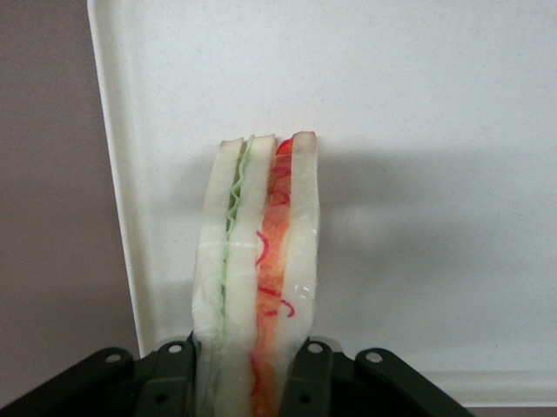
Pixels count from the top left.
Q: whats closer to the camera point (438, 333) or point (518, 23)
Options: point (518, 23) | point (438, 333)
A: point (518, 23)
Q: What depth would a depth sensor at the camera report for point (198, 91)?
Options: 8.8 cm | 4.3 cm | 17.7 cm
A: 17.7 cm
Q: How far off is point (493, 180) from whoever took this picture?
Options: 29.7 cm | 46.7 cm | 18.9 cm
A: 18.9 cm
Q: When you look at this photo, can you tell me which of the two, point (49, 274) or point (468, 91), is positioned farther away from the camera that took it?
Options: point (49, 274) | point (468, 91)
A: point (49, 274)
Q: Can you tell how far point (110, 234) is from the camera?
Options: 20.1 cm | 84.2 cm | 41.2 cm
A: 20.1 cm
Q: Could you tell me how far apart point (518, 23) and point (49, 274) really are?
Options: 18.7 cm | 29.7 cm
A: 29.7 cm
